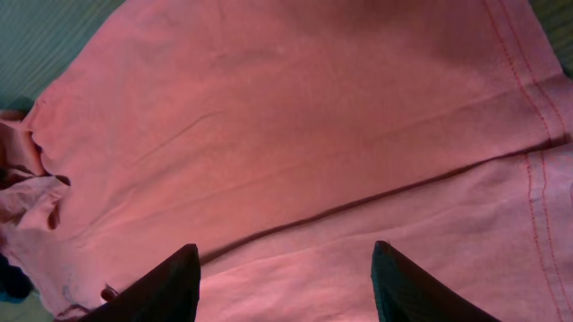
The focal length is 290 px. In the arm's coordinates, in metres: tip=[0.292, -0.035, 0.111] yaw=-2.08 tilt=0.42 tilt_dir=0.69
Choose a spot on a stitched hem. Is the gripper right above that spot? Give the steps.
Stitched hem: pixel (548, 114)
Where the gripper would land: (352, 164)
Gap right in the picture ≈ 0.102 m
Gap up in the picture ≈ 0.041 m
Picture right, in the arm's axes = (cos(yaw), sin(yaw)) = (cos(-2.08), sin(-2.08)) = (-0.487, -0.873)
Picture up, in the arm's axes = (-sin(yaw), cos(yaw)) = (0.873, -0.487)
Move = gap right * picture right + gap up * picture up = 0.102 * (-0.487, -0.873) + 0.041 * (0.873, -0.487) = (-0.014, -0.109) m
Goal = tip + move = (0.292, -0.035) + (-0.014, -0.109) = (0.278, -0.144) m
Length of the move = sqrt((-0.014)^2 + (-0.109)^2) = 0.110 m
Lined up (within 0.02 m)? 0.110 >= 0.02, so no
